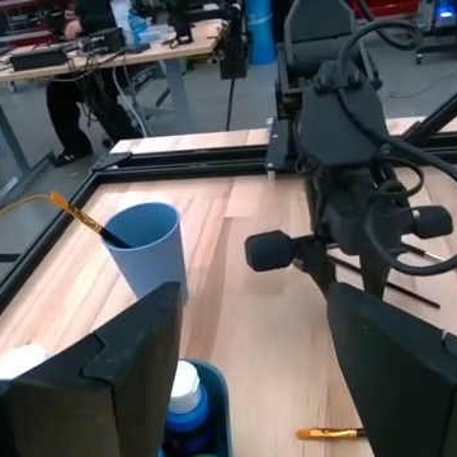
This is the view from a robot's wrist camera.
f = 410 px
Which way along the left-right axis of the frame is the hand from the small teal-banded bottle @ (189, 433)?
Answer:
right
In the camera view, which horizontal direction from the white cap @ (184, 400) is the gripper in?
Answer:
right
Retreating from the white cap @ (184, 400): gripper down or up in the image?
Answer:
up
